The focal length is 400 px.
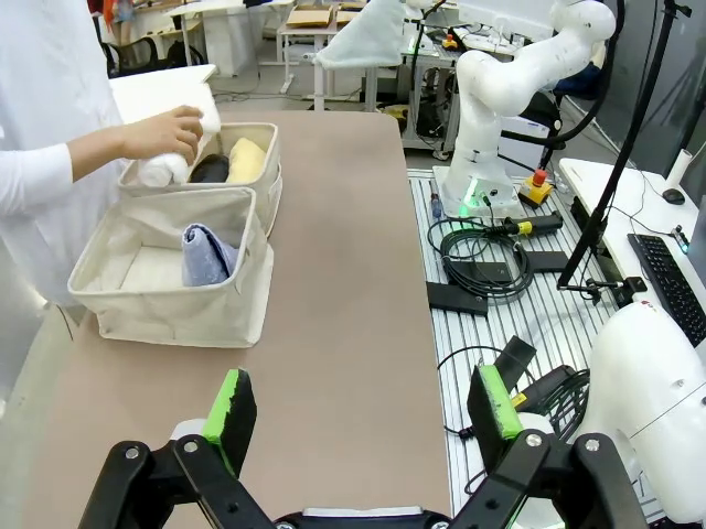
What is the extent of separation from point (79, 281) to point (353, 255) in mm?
469

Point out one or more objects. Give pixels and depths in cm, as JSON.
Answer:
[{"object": "white roll", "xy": [167, 169], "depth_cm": 60.2}]

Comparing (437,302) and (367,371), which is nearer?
(367,371)

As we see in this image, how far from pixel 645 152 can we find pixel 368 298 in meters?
3.090

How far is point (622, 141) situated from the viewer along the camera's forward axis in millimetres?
2970

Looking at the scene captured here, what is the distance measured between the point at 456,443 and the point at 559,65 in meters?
0.804

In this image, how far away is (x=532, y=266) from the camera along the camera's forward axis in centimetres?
88.5

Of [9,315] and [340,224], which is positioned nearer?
[340,224]

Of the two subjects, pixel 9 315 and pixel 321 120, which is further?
pixel 9 315

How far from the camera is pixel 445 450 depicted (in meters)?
0.477

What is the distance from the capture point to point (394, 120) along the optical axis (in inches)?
43.01

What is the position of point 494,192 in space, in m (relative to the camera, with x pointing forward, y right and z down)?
(1.026, 0.389, -0.208)

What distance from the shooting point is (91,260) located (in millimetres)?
560

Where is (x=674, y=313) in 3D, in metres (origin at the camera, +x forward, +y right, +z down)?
(0.711, 0.753, 0.105)

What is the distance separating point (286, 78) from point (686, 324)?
13.467ft

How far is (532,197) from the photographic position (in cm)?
105.8

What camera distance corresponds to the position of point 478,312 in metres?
0.807

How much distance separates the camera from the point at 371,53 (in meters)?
0.747
